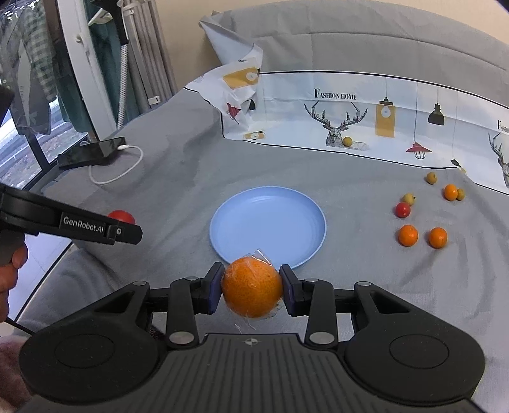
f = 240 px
depth at the red tomato near 401,211: 38.8 centimeters.
grip width for the orange fruit near 251,284: 3.1 centimeters.
shallower of the blue plate and the orange fruit near 251,284: The orange fruit.
estimated depth of the black phone near 98,152: 37.2 centimeters.
